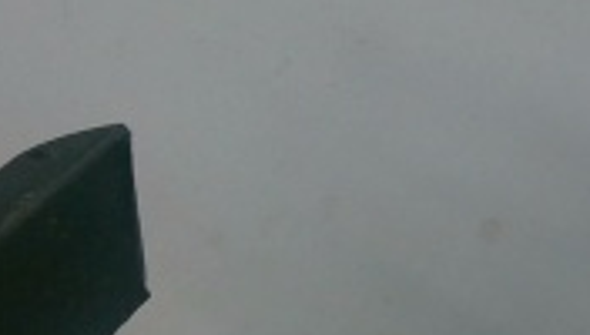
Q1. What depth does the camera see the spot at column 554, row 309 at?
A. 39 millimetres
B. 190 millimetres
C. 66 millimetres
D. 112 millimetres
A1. B

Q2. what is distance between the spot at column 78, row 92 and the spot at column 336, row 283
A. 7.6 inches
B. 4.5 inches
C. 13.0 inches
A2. B

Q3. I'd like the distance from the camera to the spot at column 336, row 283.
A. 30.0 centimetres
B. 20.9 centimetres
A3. B

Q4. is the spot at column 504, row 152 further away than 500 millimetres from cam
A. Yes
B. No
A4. B

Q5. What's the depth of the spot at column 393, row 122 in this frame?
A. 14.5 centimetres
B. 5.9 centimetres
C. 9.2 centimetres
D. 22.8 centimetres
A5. D

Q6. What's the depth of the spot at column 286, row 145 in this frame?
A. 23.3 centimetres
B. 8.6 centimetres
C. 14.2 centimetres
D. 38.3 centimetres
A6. A

